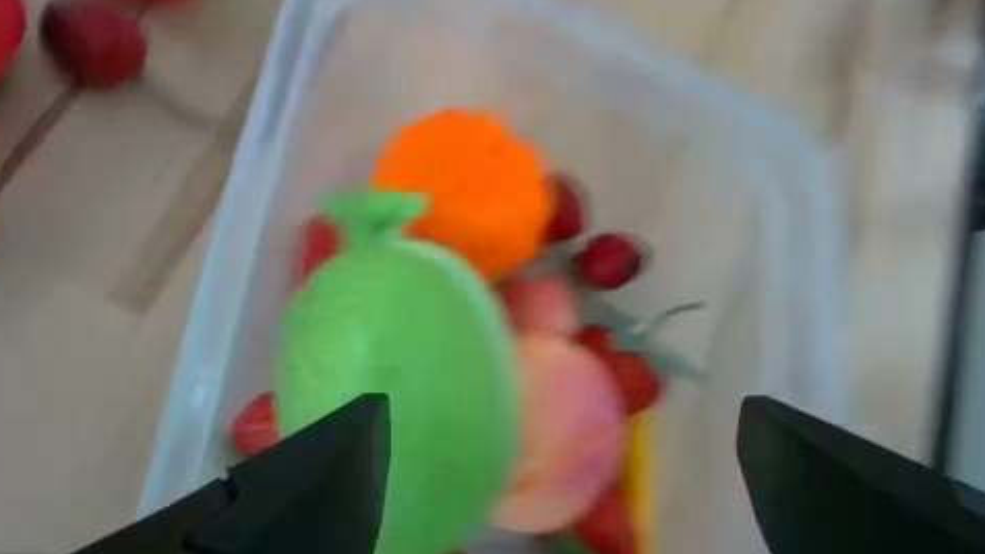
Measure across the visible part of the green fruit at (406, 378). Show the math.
Actual size ~ 5.2 cm
Edges: (276, 378), (516, 378)
Size in pixels = 516 - 276 = 240 px
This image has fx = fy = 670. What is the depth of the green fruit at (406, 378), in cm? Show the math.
Depth = focal length * actual size / size in pixels = 670 * 5.2 / 240 = 14.5 cm
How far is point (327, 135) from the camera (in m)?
0.21
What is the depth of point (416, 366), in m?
0.14
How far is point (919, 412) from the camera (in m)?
0.32
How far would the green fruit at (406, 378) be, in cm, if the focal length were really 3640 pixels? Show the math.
Depth = focal length * actual size / size in pixels = 3640 * 5.2 / 240 = 78.9 cm
